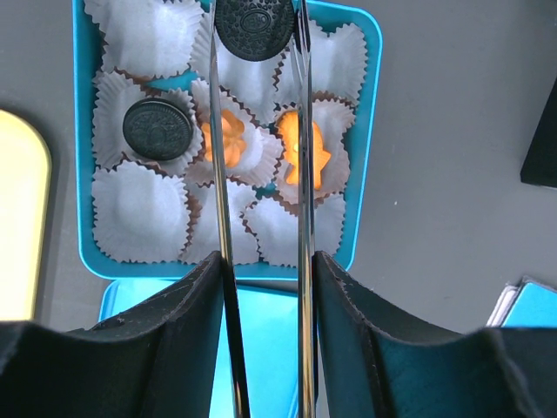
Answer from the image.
Input: Image-frame direction for moving the yellow tray located at column 26, row 161 into line with the gripper: left or right?
Output: Right
Input: If the gripper's fingertips can travel only 9 cm, is the black cookie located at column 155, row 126 out of reach?
Output: Yes
